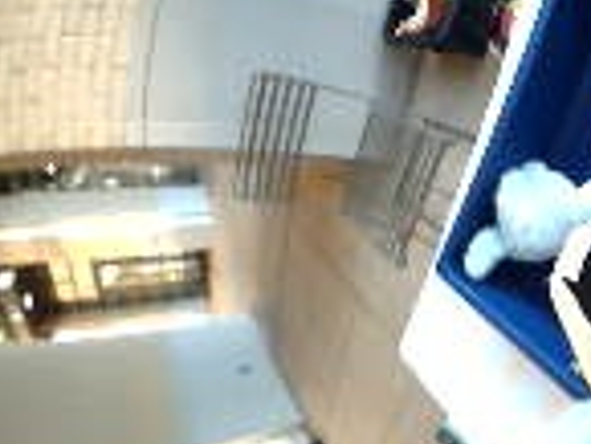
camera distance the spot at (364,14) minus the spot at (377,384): -64 cm.
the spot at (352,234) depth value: 198 cm.
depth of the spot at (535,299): 23 cm.
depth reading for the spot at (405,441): 156 cm.
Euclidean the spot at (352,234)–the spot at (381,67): 105 cm.
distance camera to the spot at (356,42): 122 cm.
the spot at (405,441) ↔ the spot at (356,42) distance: 222 cm.
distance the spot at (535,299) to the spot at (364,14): 135 cm.
